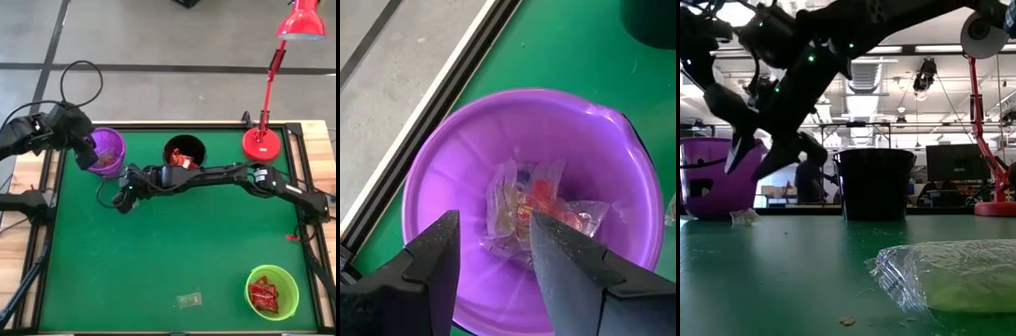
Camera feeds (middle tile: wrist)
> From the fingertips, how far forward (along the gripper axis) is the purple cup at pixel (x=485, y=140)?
Around 0.152 m.
